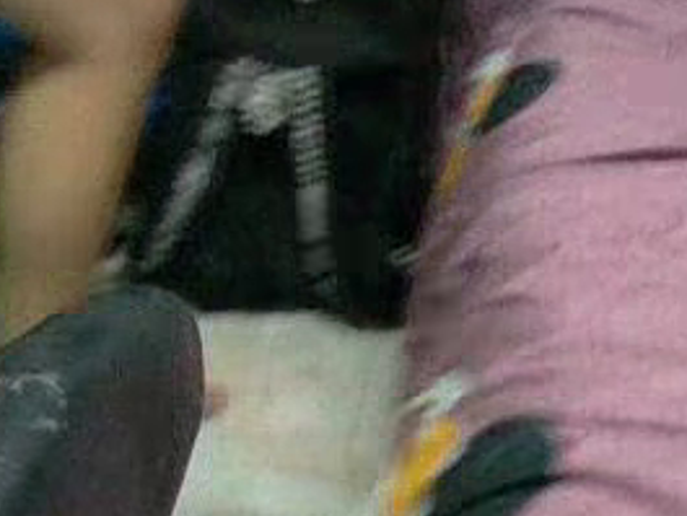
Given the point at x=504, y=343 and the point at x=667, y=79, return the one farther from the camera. The point at x=667, y=79
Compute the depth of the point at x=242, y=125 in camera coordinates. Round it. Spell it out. One hundred fifteen centimetres
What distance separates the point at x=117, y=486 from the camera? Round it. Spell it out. Eight centimetres
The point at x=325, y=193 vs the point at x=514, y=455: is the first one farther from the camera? Yes
